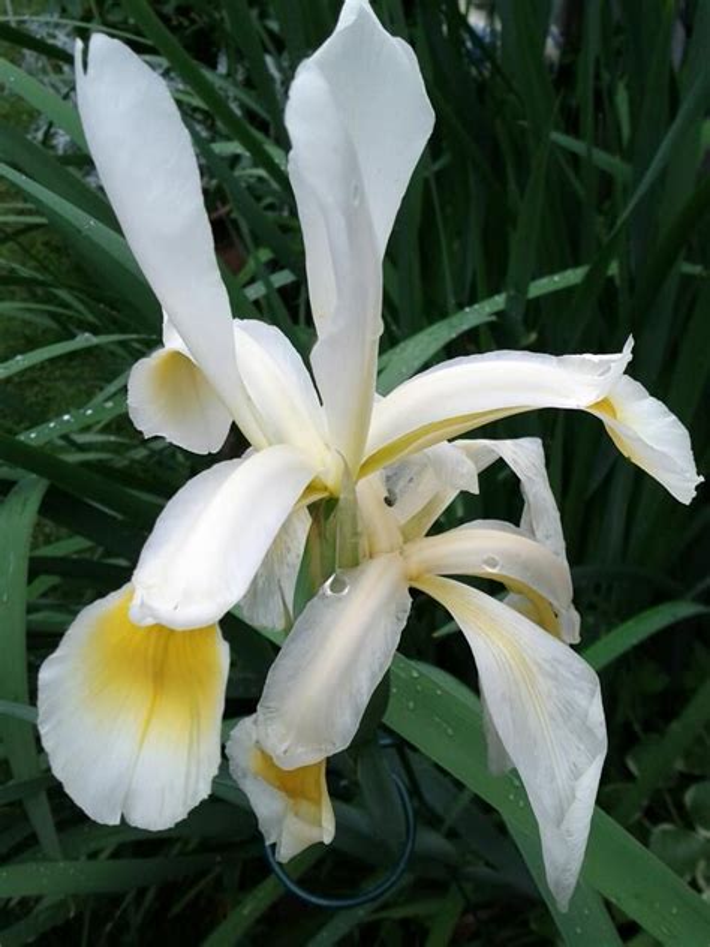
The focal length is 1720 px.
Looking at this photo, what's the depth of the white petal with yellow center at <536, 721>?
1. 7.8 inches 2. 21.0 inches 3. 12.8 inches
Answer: 3. 12.8 inches
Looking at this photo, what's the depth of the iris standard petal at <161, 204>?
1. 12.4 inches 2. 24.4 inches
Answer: 1. 12.4 inches
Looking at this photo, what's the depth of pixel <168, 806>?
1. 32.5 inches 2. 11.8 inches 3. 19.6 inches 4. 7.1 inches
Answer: 2. 11.8 inches
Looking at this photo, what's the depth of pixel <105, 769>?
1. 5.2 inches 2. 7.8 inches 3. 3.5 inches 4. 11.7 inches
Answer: 4. 11.7 inches
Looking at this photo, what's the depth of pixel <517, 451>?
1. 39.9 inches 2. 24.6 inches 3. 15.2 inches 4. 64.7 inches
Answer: 3. 15.2 inches
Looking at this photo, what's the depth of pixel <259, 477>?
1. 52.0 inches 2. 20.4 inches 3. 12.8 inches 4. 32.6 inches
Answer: 3. 12.8 inches
